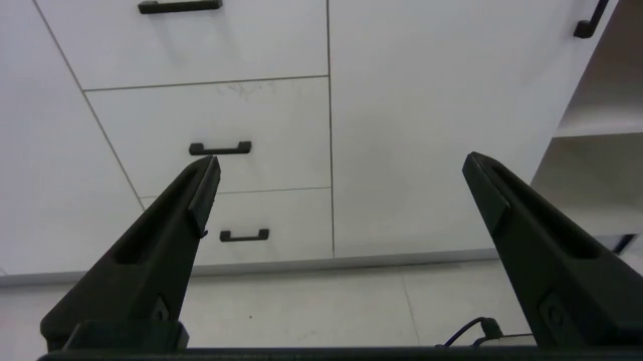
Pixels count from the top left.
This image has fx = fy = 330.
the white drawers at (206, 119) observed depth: 519 mm.
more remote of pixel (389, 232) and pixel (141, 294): Pixel (389, 232).
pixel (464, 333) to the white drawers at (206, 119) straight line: 674 mm.
